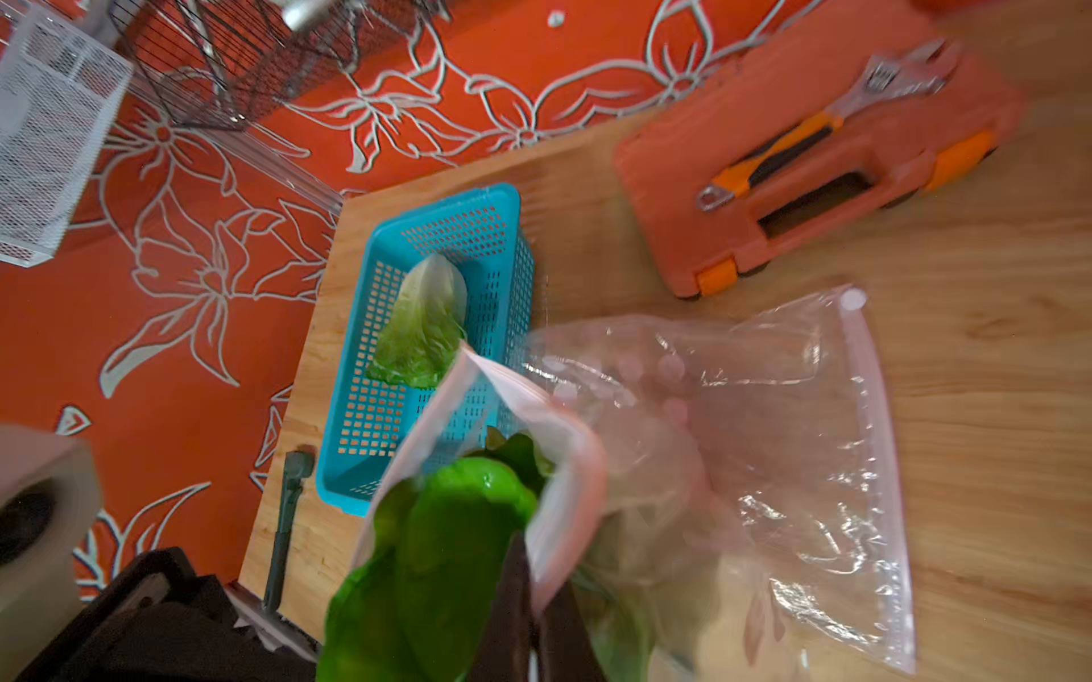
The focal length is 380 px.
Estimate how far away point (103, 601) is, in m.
0.121
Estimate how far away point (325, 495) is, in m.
0.452
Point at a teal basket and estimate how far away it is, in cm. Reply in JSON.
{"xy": [468, 228], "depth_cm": 50.9}
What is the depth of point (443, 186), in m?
0.681
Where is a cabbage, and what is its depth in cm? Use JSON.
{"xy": [418, 339], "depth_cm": 47.5}
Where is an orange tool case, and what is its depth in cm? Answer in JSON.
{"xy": [915, 140], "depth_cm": 29.7}
